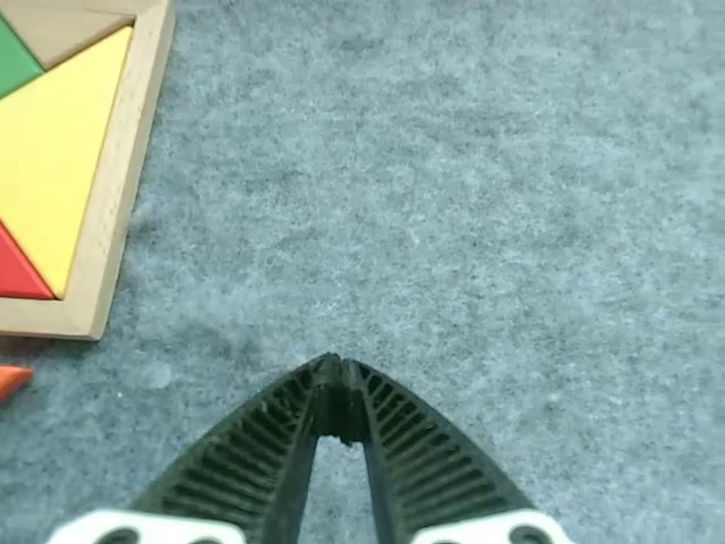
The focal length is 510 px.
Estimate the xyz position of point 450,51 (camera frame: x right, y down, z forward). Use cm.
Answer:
(2.7, -8.1, 18.8)

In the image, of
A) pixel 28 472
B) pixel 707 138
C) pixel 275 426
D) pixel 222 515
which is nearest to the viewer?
pixel 222 515

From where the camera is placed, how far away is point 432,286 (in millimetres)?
160

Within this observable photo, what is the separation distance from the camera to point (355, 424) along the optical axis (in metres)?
0.11

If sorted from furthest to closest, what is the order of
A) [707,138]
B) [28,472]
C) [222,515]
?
[707,138], [28,472], [222,515]

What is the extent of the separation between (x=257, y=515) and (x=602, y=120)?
16.9 cm

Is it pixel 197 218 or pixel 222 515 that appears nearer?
pixel 222 515

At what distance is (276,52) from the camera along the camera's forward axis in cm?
18.4

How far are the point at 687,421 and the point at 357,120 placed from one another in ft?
0.46

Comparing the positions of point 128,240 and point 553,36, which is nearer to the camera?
point 128,240

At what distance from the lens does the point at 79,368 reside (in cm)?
14.8

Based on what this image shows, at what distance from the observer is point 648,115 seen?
18.3 cm

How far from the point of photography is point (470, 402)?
15.0 cm

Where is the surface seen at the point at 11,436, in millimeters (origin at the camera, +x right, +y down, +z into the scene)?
(-101, 46, 141)

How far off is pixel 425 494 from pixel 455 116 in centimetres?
13.4

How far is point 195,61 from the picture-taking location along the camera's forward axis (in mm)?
181

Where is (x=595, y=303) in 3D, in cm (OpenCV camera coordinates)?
(6.9, 1.0, 16.1)

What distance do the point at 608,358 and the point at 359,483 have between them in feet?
0.27

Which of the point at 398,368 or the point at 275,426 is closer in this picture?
the point at 275,426

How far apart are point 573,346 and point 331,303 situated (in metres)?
0.07

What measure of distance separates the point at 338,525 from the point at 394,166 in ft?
0.36

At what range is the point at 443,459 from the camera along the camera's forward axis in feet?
0.30

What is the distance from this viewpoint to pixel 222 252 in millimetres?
160
